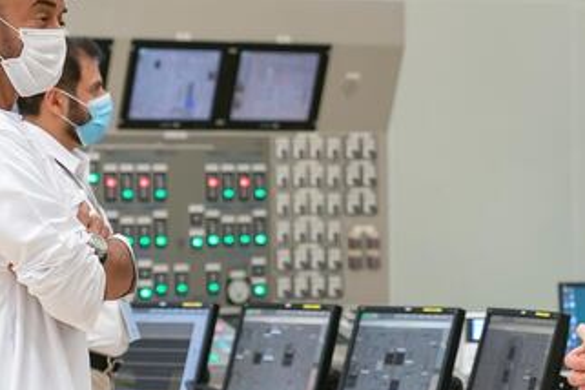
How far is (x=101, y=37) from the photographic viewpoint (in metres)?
6.26

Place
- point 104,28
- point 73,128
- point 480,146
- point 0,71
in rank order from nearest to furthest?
point 0,71 → point 73,128 → point 104,28 → point 480,146

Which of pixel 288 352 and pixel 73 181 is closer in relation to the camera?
pixel 73 181

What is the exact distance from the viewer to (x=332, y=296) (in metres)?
6.72

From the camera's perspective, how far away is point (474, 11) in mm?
7507

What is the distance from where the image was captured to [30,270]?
105 inches

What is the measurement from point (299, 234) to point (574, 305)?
1154 mm

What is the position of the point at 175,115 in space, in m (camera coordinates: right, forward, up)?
(-0.46, 6.48, 0.31)

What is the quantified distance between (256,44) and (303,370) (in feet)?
6.96

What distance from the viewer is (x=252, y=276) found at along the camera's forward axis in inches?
260

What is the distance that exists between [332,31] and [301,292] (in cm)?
106

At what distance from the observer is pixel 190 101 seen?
21.3ft

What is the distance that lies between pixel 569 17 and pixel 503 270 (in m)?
1.24

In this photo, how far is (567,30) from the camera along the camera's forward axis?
302 inches

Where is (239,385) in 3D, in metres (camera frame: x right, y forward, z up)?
(-0.16, 4.84, -0.57)

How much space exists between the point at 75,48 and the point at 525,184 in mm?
3488

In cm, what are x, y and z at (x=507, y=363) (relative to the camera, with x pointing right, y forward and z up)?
(54, 408, -43)

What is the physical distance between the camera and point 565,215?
7636 mm

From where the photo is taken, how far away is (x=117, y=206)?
21.2 ft

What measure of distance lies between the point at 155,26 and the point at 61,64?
11.2 ft

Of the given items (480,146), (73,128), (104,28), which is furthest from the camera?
(480,146)

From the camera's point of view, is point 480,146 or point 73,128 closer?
point 73,128

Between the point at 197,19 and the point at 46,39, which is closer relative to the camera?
the point at 46,39
